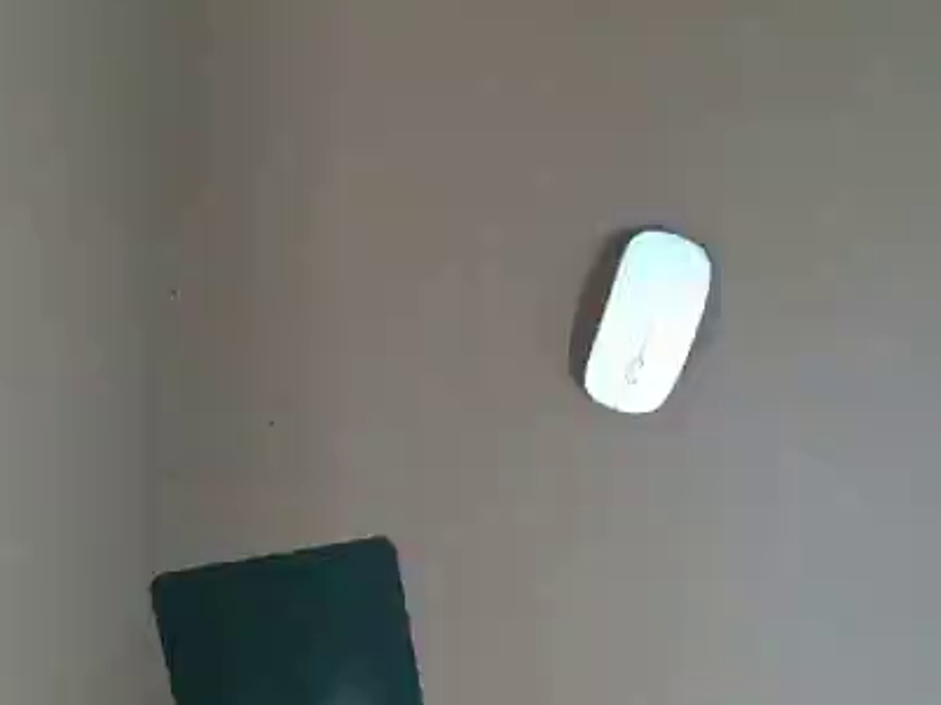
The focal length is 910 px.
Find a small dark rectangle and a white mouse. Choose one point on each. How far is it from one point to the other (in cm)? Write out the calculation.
Small dark rectangle: pixel (284, 647), depth ≈ 60.3 cm
White mouse: pixel (658, 291), depth ≈ 55.5 cm
Difference across the image ≈ 32.9 cm
Depth difference = 60.3 − 55.5 = 4.8 cm
Total distance = √(difference across the image² + depth difference²) = √(32.9² + 4.8²) = 33.2 cm
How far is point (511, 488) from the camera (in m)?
0.59
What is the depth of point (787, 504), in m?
0.59
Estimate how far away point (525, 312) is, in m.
0.58
